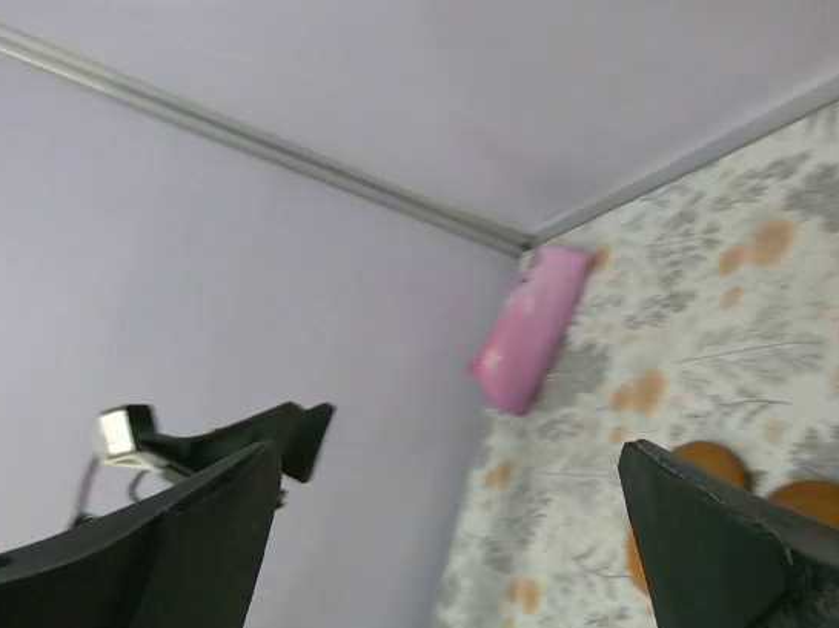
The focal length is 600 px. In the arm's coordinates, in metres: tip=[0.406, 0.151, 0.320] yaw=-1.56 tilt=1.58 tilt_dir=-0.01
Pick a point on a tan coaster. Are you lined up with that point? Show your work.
Tan coaster: at (836, 505)
Going straight down, the gripper lands: right of the image
Gap right in the image ≈ -0.079 m
Gap up in the image ≈ 0.098 m
Image right, in the arm's axes = (cos(yaw), sin(yaw)) = (cos(-1.56), sin(-1.56)) = (0.011, -1.000)
Image up, in the arm's axes = (-sin(yaw), cos(yaw)) = (1.000, 0.011)
Move = gap right · image right + gap up · image up = -0.079 · (0.011, -1.000) + 0.098 · (1.000, 0.011) = (0.097, 0.080) m
Goal = tip + move = (0.406, 0.151) + (0.097, 0.080) = (0.503, 0.231) m
Length of the move = √(0.097² + 0.080²) = 0.126 m
Lined up (within 0.02 m)? 0.126 ≥ 0.02, so no
